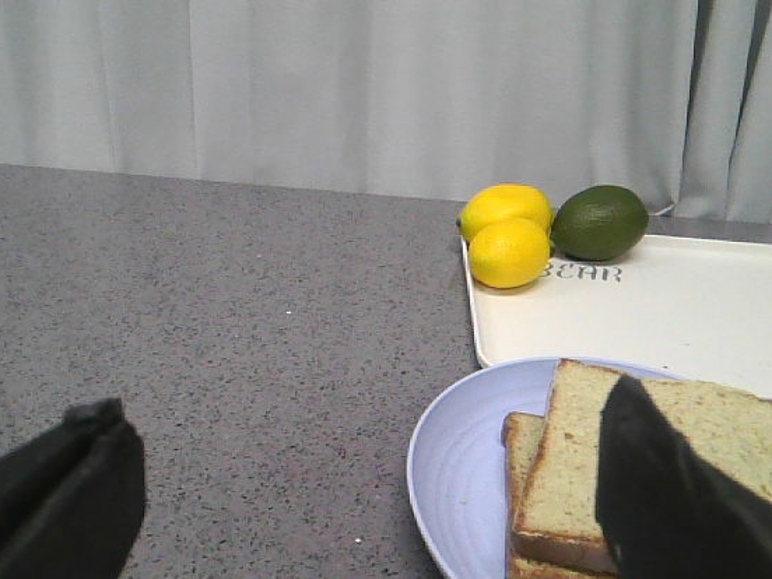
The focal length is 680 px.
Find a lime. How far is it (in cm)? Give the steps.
Location: (600, 223)
Endpoints: (582, 192), (614, 256)
Size in the image = sqrt((614 - 582)**2 + (256 - 192)**2) = 72 px
Actual size ~ 6.4 cm
Depth = focal length * actual size / size in the image = 680 * 6.4 / 72 = 60.4 cm
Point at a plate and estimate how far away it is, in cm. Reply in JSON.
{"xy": [458, 453], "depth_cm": 37.6}
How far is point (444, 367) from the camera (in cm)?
46.8
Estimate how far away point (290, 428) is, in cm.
39.9
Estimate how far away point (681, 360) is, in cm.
49.5
